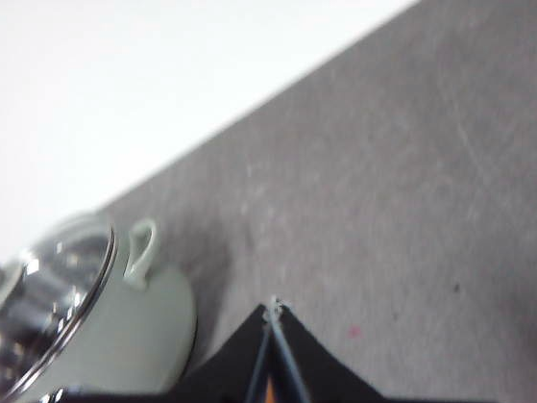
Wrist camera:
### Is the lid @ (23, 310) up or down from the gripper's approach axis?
down

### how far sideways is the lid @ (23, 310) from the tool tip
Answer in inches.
10.4 in to the left

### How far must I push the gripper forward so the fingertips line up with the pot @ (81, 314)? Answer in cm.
18.8 cm

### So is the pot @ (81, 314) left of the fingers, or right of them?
left

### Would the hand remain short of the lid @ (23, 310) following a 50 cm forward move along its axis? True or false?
false

